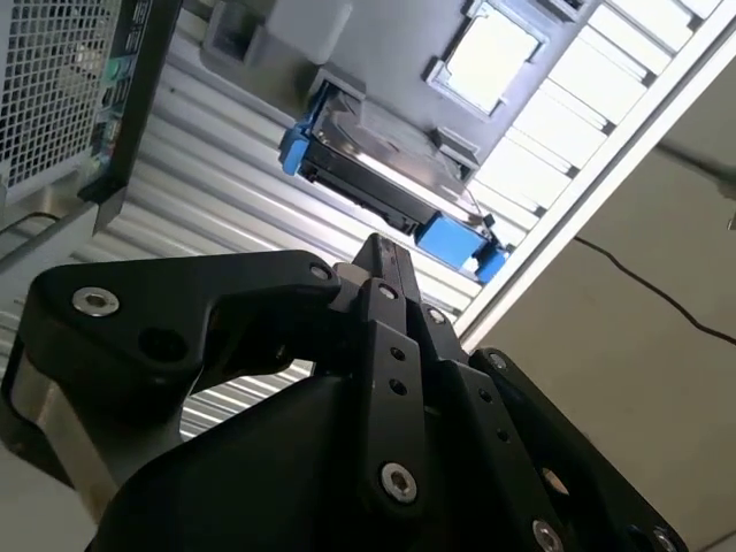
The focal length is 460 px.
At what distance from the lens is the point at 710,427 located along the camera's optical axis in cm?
167.3

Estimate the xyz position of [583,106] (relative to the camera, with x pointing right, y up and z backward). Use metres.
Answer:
(0.160, 0.125, -0.334)

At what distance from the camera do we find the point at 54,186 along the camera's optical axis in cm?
27.6

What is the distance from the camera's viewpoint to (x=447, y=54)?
1.009 ft

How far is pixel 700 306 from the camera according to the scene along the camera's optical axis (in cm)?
137.7

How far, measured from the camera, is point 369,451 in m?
0.065

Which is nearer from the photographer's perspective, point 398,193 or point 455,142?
point 398,193

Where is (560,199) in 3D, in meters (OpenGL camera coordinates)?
(0.159, 0.062, -0.372)

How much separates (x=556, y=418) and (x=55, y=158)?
295 millimetres

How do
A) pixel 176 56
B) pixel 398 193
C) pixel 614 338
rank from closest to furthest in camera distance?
1. pixel 398 193
2. pixel 176 56
3. pixel 614 338

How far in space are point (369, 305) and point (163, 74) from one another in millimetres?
305

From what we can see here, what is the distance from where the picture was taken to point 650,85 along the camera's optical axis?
12.87 inches

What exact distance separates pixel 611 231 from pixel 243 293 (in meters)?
1.360

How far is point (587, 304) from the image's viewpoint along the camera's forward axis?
137.9cm

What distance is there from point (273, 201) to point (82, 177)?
13.5 centimetres

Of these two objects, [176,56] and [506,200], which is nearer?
[176,56]

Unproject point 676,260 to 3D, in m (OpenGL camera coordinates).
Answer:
(0.889, 0.042, -1.293)

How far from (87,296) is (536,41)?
1.039ft

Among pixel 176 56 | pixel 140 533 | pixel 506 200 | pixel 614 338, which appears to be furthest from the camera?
pixel 614 338

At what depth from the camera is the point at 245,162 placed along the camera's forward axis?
358 millimetres

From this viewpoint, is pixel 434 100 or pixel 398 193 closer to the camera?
pixel 398 193

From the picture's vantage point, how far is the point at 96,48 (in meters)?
0.250

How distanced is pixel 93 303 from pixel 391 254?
92 millimetres
